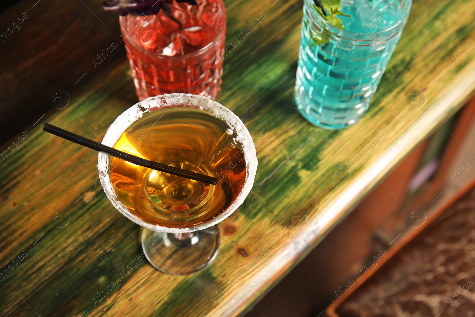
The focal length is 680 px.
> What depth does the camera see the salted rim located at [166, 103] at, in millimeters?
523 mm
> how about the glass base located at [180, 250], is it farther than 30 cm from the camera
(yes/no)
Yes
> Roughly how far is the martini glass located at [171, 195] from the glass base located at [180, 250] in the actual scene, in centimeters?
7.2 cm
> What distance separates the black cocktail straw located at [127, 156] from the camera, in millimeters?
492 mm
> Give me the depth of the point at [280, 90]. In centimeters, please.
64.7 cm
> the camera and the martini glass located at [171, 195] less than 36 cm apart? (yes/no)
No
